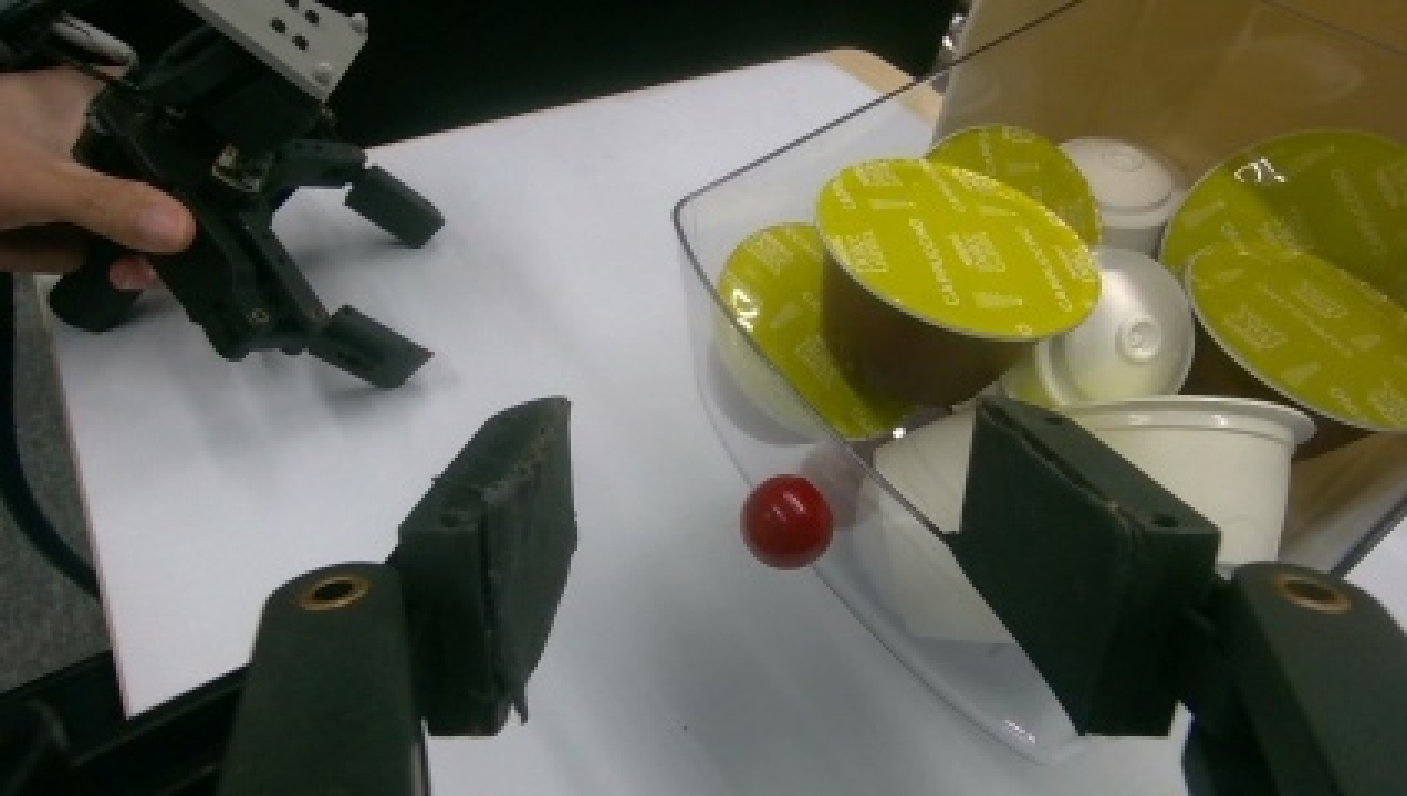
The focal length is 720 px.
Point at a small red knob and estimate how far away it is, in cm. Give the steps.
Position in the image: (788, 519)
Endpoints: (741, 522), (834, 522)
Apparent size = 834 − 741 = 93 px
Physical size ≈ 1.7 cm
Depth = focal length × physical size / apparent size = 720 × 1.7 / 93 = 13.2 cm
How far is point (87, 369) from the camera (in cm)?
28.1
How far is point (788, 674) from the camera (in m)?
0.232
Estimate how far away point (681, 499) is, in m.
0.272
